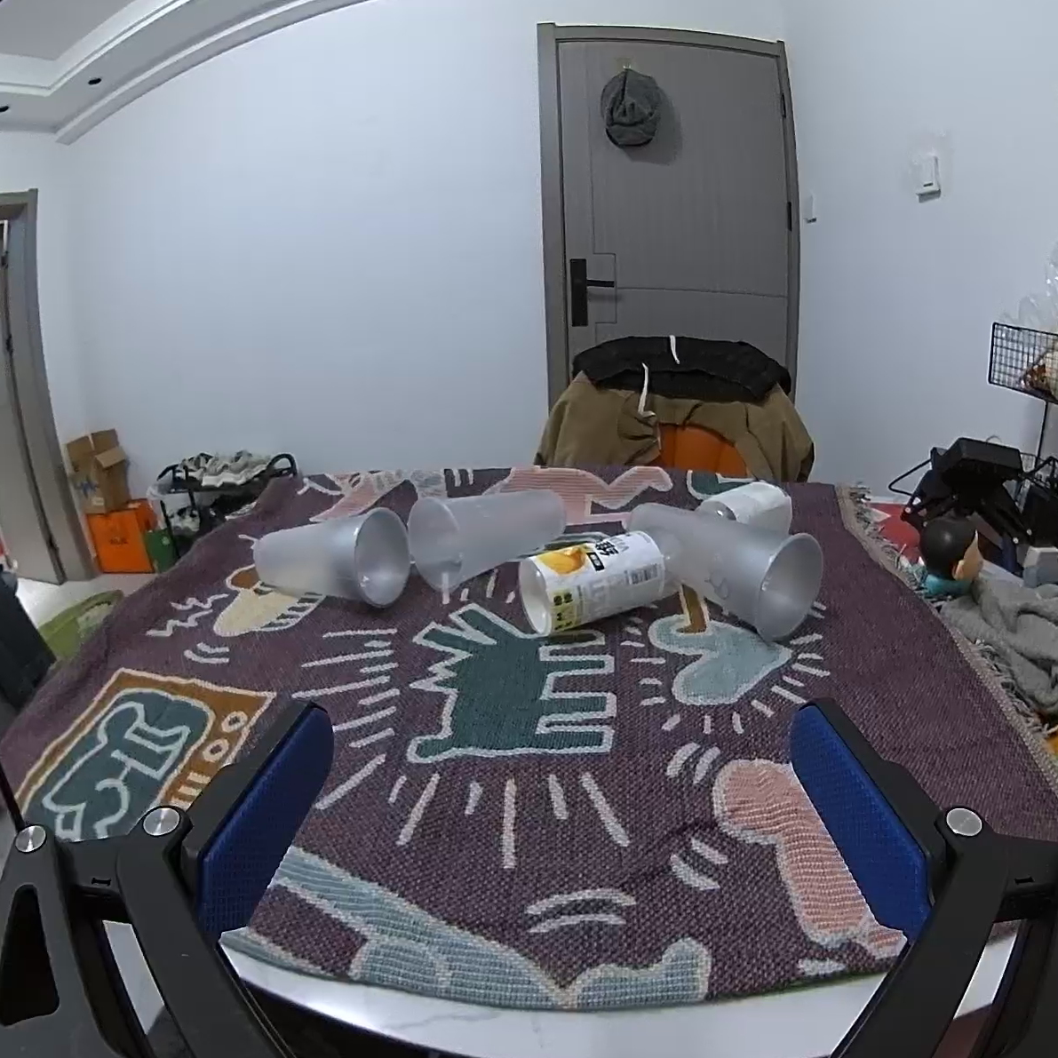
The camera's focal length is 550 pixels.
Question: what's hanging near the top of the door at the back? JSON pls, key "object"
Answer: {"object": "cap"}

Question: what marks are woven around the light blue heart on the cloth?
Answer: Short pale lines radiate outward around the heart.

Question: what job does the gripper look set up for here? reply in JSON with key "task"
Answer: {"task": "picking up or tidying the cups and cans lying on the table"}

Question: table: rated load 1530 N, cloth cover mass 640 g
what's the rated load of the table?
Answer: The table is rated for 1530 N.

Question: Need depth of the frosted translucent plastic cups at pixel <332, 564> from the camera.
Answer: 0.446 m

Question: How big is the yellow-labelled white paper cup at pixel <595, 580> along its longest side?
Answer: 0.120 m

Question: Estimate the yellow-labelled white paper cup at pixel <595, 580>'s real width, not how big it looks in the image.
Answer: 0.062 m

